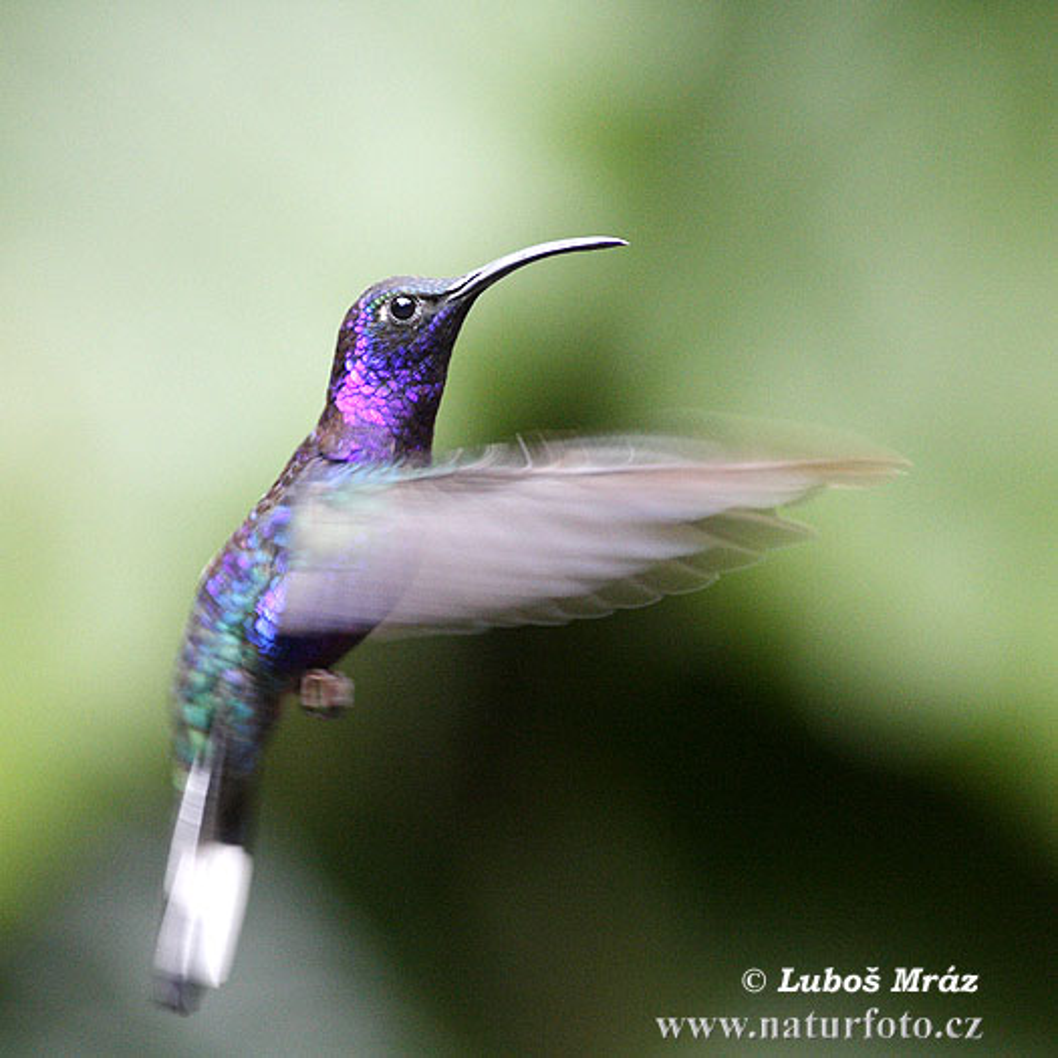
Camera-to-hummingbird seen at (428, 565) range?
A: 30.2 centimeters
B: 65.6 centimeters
A
